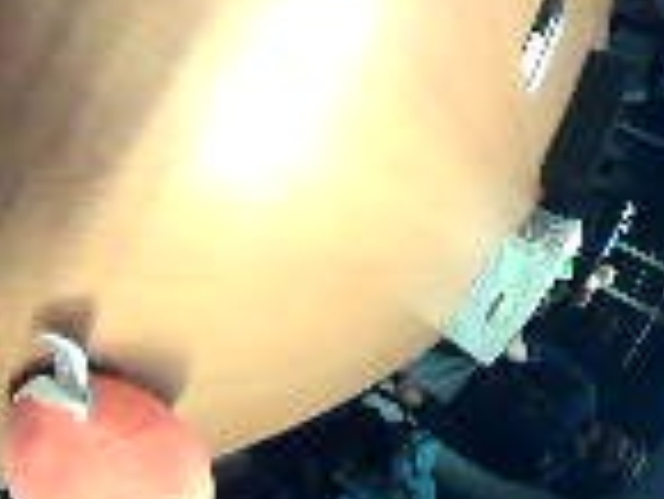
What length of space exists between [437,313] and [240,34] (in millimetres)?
771

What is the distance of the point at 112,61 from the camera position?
0.095 meters

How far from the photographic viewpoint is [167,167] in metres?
0.140

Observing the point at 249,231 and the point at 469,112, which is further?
the point at 469,112

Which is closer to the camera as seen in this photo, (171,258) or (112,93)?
(112,93)

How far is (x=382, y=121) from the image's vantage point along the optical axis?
0.740 ft

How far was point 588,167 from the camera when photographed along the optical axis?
0.740 meters

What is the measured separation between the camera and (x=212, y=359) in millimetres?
267

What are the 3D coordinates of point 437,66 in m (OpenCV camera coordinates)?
(0.085, -0.137, 0.232)

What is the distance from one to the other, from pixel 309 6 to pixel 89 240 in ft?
0.491

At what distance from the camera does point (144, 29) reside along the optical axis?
94mm

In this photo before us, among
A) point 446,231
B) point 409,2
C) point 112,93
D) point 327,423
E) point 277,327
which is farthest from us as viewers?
point 327,423

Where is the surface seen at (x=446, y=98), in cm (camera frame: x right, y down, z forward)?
(10.3, -12.6, 27.0)

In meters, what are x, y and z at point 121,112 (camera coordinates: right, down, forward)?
(-0.082, -0.046, 0.110)

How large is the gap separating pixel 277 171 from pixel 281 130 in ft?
0.084

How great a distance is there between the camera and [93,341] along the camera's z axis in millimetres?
176

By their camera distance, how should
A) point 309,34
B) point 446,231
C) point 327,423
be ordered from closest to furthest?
point 309,34, point 446,231, point 327,423

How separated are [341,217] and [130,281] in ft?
0.501

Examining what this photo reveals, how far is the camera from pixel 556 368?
1402mm

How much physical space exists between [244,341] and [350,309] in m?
0.143

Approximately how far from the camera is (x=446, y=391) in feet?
4.489

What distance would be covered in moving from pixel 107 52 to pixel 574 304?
66.89 inches

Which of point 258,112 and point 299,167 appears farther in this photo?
point 299,167
